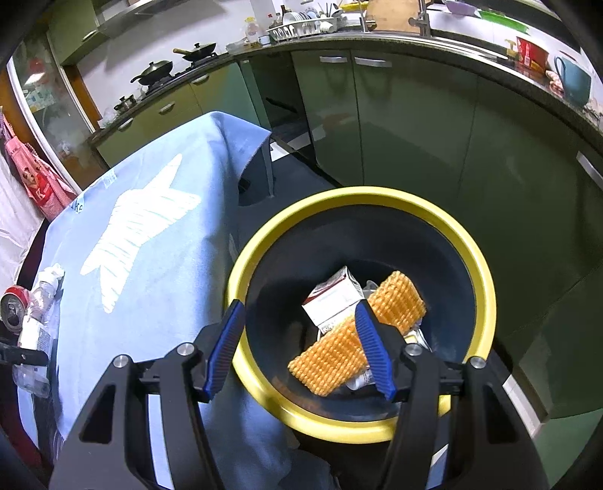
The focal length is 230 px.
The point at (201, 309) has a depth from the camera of 145 millimetres.
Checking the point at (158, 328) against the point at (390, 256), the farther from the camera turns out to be the point at (390, 256).
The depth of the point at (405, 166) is 635 millimetres.
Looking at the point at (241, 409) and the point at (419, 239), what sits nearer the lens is the point at (241, 409).
